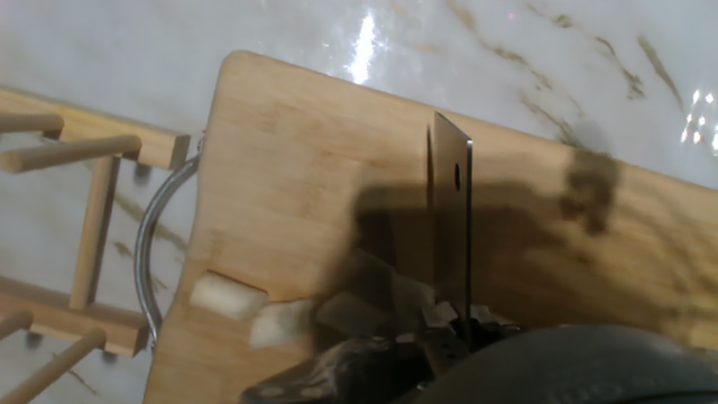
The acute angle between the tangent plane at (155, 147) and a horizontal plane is 3 degrees.
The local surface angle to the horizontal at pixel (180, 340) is 1 degree.
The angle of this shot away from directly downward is 10 degrees.
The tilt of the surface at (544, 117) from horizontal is 0 degrees.
